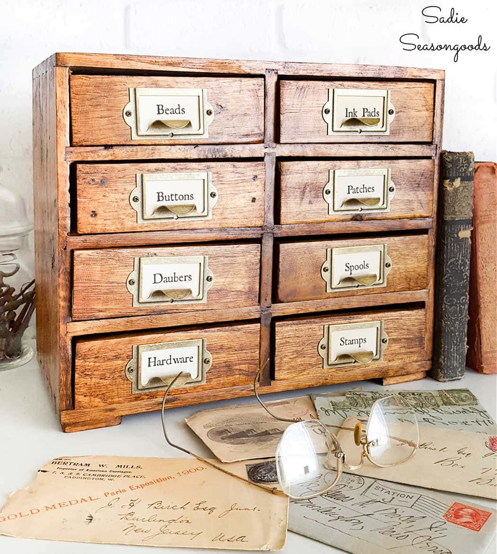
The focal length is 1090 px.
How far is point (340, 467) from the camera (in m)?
0.67
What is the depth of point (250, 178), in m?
0.76
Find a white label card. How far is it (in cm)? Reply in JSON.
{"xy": [169, 112], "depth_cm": 72.5}
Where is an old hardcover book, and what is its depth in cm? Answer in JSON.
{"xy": [452, 264], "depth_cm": 82.4}
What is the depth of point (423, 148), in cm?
80.9
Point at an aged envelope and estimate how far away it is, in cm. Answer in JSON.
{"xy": [248, 427], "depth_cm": 73.8}
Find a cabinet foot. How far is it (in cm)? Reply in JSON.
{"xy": [90, 424], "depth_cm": 74.2}
